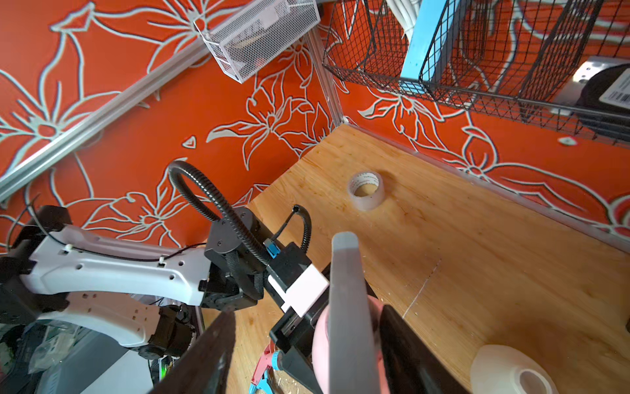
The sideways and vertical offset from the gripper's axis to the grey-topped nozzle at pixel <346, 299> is 1.5cm right and 1.1cm up.
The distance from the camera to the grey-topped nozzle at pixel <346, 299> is 9.0cm.
